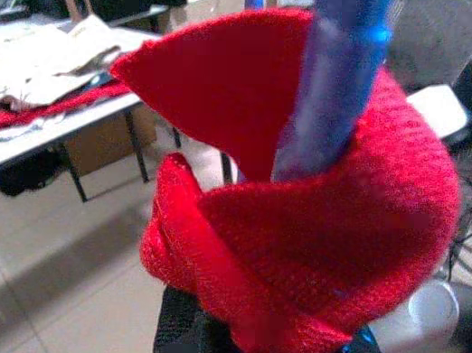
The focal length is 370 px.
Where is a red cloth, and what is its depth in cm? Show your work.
Position in the image: (297, 262)
Edges: (167, 37), (377, 316)
Apparent span = √((377 - 167)² + (316 - 37)²) = 349 px
Physical span ≈ 5.7 cm
Distance from the camera = focal length · physical span / apparent span = 370 · 5.7 / 349 = 6.0 cm
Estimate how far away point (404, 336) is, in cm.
35.2
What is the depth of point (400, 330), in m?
0.355
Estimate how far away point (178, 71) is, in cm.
6.6
